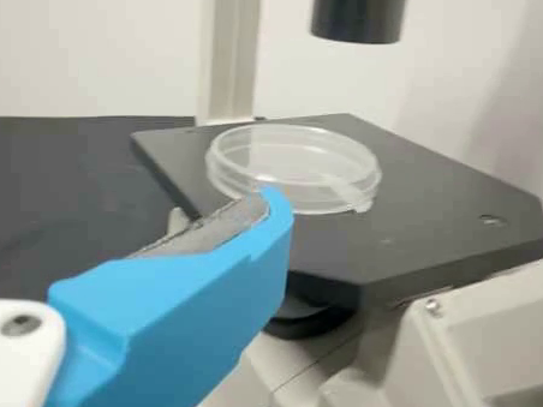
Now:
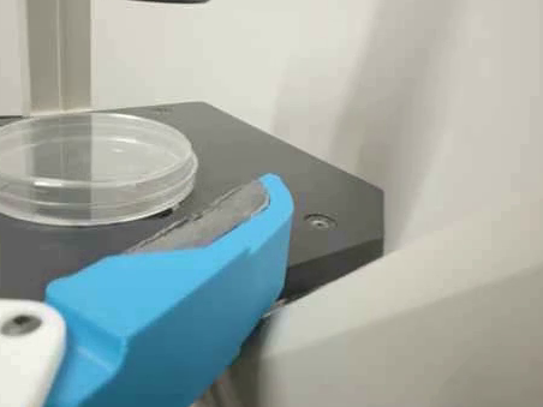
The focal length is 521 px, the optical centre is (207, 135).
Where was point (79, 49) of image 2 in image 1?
[248, 69]
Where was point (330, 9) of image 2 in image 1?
[465, 37]
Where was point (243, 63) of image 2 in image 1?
[369, 86]
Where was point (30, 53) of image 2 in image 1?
[212, 71]
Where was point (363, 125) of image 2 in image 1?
[498, 142]
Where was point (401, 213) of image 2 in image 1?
hidden
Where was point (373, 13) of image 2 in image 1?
[510, 41]
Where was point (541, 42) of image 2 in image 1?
out of view
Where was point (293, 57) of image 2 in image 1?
[424, 80]
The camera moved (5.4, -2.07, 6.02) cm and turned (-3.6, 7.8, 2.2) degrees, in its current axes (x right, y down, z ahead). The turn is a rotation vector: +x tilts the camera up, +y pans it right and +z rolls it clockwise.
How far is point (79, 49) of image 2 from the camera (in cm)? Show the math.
In image 1: (248, 69)
Lens distortion: small
Corrected for the turn = (248, 69) rotated by (3.6, -7.8, -2.2) degrees = (174, 35)
Parallax in x = 174 - 79 = 95 px
Pixels from centre = 174 - 207 = -33 px
Depth = (focal length * move right - pixels from centre * move ahead) / parallax = (521 * 5.4 - (-33) * 6.02) / 95 = (2813.4 - (-198.66)) / 95 = 3012.06 / 95 = 31.7 cm
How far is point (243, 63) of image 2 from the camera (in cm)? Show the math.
In image 1: (369, 86)
Lens distortion: small
Corrected for the turn = (369, 86) rotated by (3.6, -7.8, -2.2) degrees = (292, 50)
Parallax in x = 292 - 243 = 49 px
Pixels from centre = 292 - 207 = 85 px
Depth = (focal length * move right - pixels from centre * move ahead) / parallax = (521 * 5.4 - 85 * 6.02) / 49 = (2813.4 - 511.7) / 49 = 2301.7 / 49 = 47.0 cm
